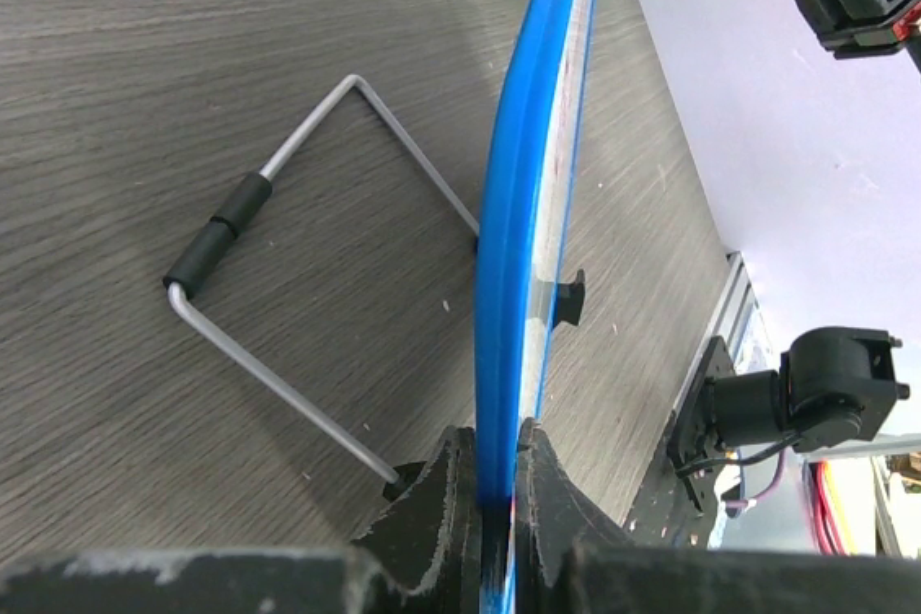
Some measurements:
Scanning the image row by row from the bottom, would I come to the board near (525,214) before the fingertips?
No.
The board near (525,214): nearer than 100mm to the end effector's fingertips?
Yes.
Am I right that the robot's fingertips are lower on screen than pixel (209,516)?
No.
